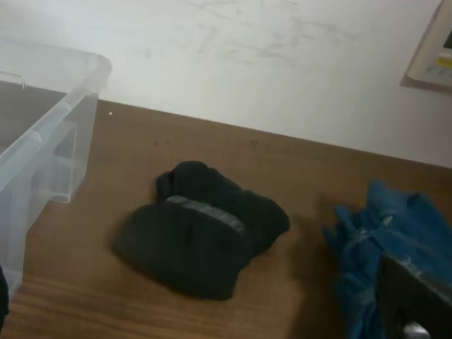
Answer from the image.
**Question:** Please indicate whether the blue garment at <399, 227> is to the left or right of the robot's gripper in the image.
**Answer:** right

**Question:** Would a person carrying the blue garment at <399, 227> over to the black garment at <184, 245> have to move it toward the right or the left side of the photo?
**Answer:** left

